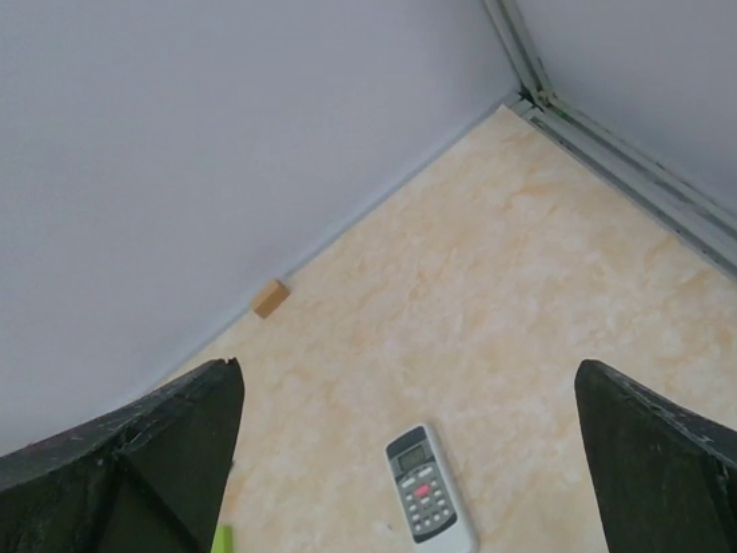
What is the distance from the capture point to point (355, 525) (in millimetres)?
551

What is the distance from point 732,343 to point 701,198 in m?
0.154

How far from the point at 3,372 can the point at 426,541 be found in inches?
24.85

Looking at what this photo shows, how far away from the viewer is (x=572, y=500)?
450 millimetres

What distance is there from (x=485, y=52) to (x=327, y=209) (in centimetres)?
29.6

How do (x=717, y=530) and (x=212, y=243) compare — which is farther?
(x=212, y=243)

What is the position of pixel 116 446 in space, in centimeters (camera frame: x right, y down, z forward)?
(-3.9, 2.6, 9.2)

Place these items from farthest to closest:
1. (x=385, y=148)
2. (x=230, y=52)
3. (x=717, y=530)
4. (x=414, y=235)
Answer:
(x=385, y=148)
(x=414, y=235)
(x=230, y=52)
(x=717, y=530)

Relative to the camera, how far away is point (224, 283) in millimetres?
830

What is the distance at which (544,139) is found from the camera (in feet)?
2.275

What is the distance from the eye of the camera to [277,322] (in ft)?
2.594

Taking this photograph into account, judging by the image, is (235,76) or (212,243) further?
(212,243)

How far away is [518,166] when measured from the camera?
69.4cm

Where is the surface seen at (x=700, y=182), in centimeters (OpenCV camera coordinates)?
(32.1, -9.1, 53.2)

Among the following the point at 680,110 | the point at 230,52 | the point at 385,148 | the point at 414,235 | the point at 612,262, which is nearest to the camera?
the point at 680,110

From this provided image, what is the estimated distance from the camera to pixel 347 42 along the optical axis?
2.279 feet

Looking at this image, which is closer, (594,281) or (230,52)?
(594,281)

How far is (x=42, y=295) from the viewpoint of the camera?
75.8 centimetres

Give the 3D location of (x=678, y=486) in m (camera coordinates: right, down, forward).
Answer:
(0.049, 0.033, 0.086)

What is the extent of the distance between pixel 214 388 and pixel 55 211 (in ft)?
2.191

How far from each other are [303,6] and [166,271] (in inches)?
14.90

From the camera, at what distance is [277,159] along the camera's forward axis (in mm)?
751

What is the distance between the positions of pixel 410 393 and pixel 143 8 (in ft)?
1.574
